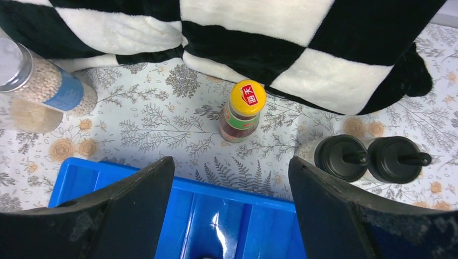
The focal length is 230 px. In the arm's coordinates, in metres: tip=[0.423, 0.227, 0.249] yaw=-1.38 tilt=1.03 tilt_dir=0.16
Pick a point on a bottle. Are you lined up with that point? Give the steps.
Bottle: pixel (239, 118)
Where the gripper would land, going straight down: (224, 165)
Offset right in the image: about 0.013 m
Offset up in the image: about 0.044 m
Image right, in the arm's axes = (cos(yaw), sin(yaw)) = (cos(-1.38), sin(-1.38)) = (0.190, -0.982)
Image up, in the arm's axes = (-sin(yaw), cos(yaw)) = (0.982, 0.190)
Move = offset right * image right + offset up * image up = 0.013 * (0.190, -0.982) + 0.044 * (0.982, 0.190) = (0.046, -0.004) m
Target = tip + move = (0.423, 0.227) + (0.046, -0.004) = (0.469, 0.223) m
Distance to move = sqrt(0.046^2 + (-0.004)^2) = 0.046 m
Lined up (within 0.02 m)? 0.046 >= 0.02, so no
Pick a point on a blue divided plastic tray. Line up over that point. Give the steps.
Blue divided plastic tray: pixel (226, 223)
Where the gripper would land, going straight down: (224, 165)
Offset right in the image: about 0.003 m
Offset up in the image: about -0.094 m
Image right, in the arm's axes = (cos(yaw), sin(yaw)) = (cos(-1.38), sin(-1.38)) = (0.190, -0.982)
Image up, in the arm's axes = (-sin(yaw), cos(yaw)) = (0.982, 0.190)
Move = offset right * image right + offset up * image up = 0.003 * (0.190, -0.982) + (-0.094) * (0.982, 0.190) = (-0.092, -0.021) m
Target = tip + move = (0.423, 0.227) + (-0.092, -0.021) = (0.331, 0.206) m
Distance to move = sqrt((-0.092)^2 + (-0.021)^2) = 0.094 m
Lined up before the move (within 0.02 m)? 0.094 >= 0.02, so no
